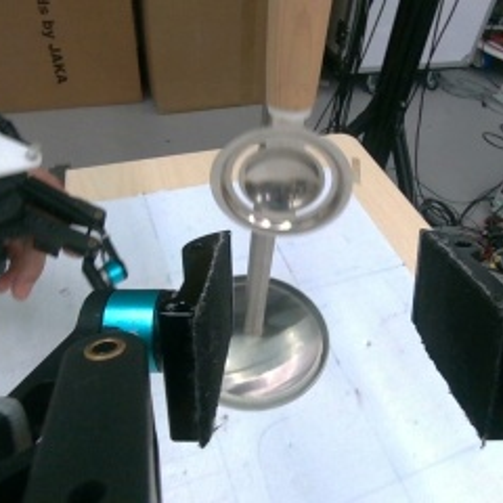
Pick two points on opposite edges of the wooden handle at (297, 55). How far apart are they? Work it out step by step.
Real size ≈ 2.3 cm
Opposite edges: (266, 53), (322, 57)
Size in the image = √((322 − 266)² + (57 − 53)²) = 56 px
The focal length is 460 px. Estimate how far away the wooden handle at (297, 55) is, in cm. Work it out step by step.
Depth = focal length × real size ÷ size in the image = 460 × 2.3 ÷ 56 = 18.9 cm
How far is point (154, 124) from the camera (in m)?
1.84
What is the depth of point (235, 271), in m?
0.49
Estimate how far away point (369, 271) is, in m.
0.51
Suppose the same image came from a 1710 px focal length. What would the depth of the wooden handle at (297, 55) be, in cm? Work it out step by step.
Depth = focal length × real size ÷ size in the image = 1710 × 2.3 ÷ 56 = 70.2 cm
